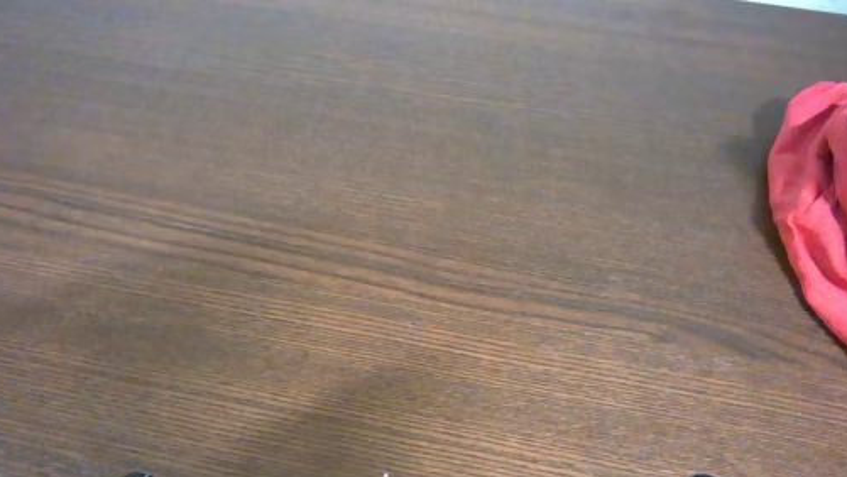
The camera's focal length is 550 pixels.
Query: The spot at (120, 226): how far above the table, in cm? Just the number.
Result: 0.0
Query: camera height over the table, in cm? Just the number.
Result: 20.8
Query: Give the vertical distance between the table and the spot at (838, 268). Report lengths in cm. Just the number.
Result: 1.8
